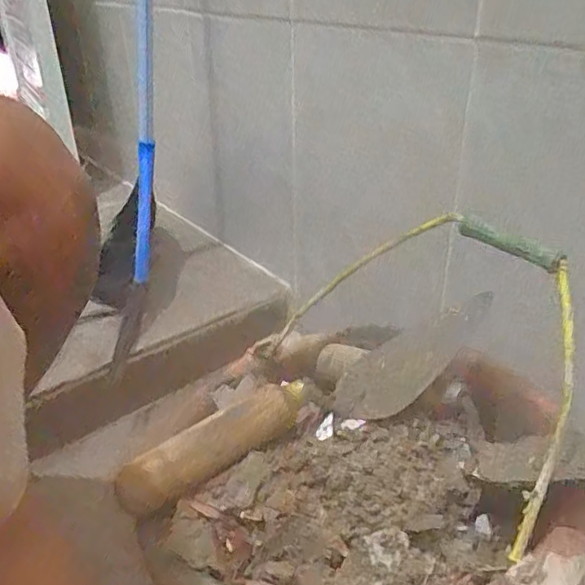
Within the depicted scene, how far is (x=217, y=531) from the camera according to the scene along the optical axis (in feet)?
1.098

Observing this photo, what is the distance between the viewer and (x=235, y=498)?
1.092ft

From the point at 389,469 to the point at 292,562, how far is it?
0.076 m

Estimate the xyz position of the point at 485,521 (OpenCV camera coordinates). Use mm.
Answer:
(123, 147, 366)

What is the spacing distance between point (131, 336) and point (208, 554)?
42.8 cm

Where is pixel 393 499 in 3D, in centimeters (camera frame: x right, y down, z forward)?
(5.8, 11.9, 32.8)

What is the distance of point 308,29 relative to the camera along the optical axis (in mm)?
635

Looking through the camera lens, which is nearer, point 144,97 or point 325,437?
point 325,437

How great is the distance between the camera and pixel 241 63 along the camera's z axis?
0.776 m

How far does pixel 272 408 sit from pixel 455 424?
0.125 m

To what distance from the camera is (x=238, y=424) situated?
0.354m

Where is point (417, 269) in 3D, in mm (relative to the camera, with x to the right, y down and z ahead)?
(123, -23, 562)

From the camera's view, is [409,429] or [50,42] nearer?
[409,429]

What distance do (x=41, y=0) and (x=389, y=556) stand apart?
1068 millimetres

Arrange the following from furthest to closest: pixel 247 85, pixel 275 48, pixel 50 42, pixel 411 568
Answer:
pixel 50 42
pixel 247 85
pixel 275 48
pixel 411 568

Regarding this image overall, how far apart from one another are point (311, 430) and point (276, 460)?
33 millimetres

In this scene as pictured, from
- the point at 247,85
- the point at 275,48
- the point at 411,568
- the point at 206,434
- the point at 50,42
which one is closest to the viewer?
the point at 411,568

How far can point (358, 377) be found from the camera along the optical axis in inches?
16.57

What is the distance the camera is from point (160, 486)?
0.338m

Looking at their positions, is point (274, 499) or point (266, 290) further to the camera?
point (266, 290)

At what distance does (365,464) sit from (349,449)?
0.052 feet

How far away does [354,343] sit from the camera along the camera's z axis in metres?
0.473

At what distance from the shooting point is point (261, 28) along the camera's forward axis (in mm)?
719
